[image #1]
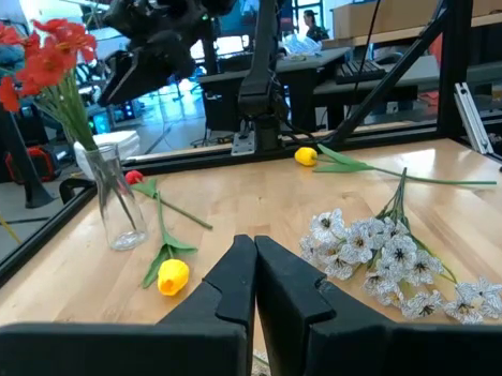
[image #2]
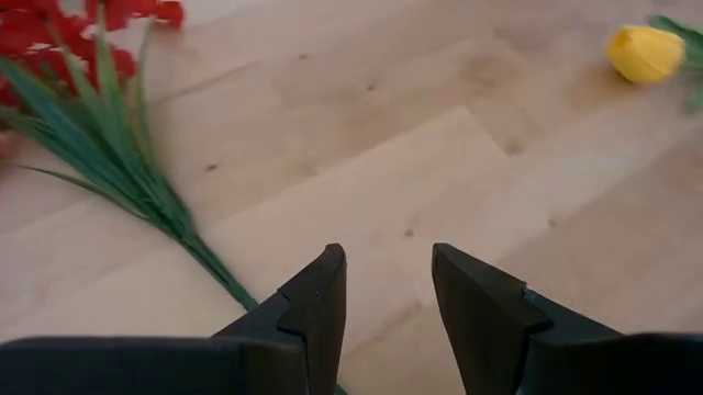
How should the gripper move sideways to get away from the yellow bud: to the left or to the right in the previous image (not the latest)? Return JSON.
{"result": "right"}
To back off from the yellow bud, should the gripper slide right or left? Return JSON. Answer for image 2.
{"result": "left"}
